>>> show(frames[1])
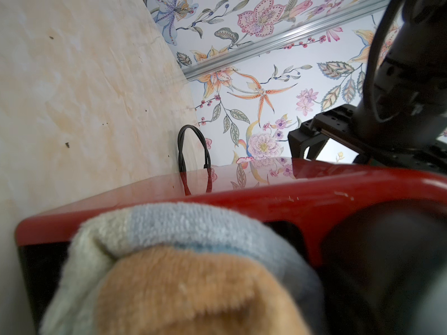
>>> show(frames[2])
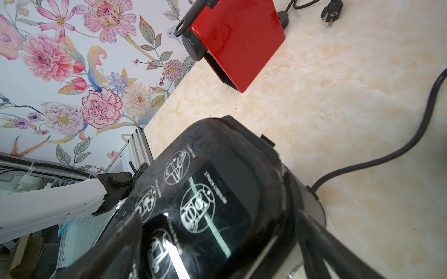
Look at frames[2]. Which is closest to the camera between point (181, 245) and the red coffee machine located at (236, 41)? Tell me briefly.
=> Closer: point (181, 245)
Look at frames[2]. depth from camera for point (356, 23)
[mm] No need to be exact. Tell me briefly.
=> Roughly 322 millimeters.
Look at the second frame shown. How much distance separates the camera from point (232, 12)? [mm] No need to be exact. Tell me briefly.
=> Estimated at 324 millimeters.
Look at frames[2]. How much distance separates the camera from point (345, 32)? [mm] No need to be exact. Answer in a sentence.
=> It's roughly 328 millimeters from the lens.
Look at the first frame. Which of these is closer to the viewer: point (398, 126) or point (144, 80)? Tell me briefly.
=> Looks like point (398, 126).
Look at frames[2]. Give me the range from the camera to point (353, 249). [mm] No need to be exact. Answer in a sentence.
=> The depth is 208 millimeters.
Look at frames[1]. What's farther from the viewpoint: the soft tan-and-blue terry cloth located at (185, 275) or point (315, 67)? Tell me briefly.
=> Farther: point (315, 67)
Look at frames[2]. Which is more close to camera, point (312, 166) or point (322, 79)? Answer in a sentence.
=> Point (312, 166) sits closer.
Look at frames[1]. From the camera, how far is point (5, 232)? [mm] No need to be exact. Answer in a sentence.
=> Its depth is about 79 millimeters.
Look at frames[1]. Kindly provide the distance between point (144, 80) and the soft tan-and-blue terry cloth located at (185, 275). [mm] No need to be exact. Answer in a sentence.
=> It comes to 321 millimeters.
